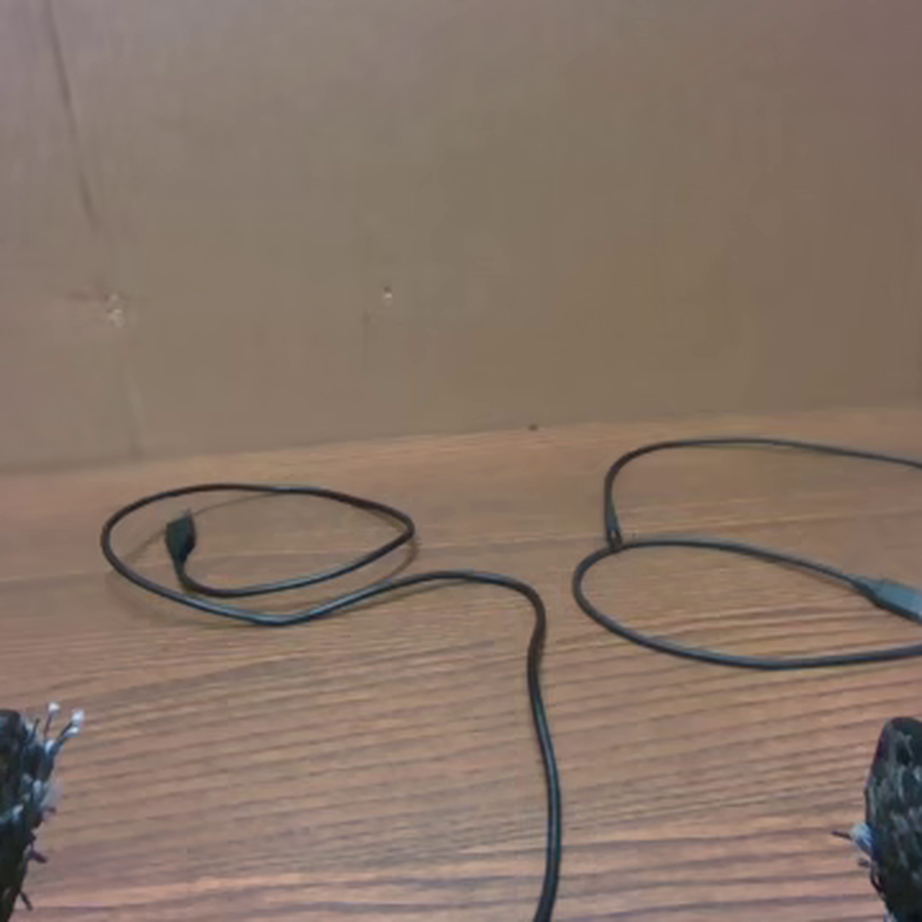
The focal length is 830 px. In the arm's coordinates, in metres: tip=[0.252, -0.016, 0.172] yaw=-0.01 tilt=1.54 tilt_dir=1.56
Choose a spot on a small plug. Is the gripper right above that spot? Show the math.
Small plug: at (920, 605)
Where the gripper would land: below the image
Gap right in the image ≈ 0.215 m
Gap up in the image ≈ 0.266 m
Image right, in the arm's axes = (cos(yaw), sin(yaw)) = (cos(-0.01), sin(-0.01)) = (1.000, -0.010)
Image up, in the arm's axes = (-sin(yaw), cos(yaw)) = (0.010, 1.000)
Move = gap right × image right + gap up × image up = 0.215 × (1.000, -0.010) + 0.266 × (0.010, 1.000) = (0.218, 0.264) m
Target = tip + move = (0.252, -0.016) + (0.218, 0.264) = (0.470, 0.248) m
Distance to move = √(0.218² + 0.264²) = 0.342 m
Lined up (within 0.02 m)? 0.342 ≥ 0.02, so no
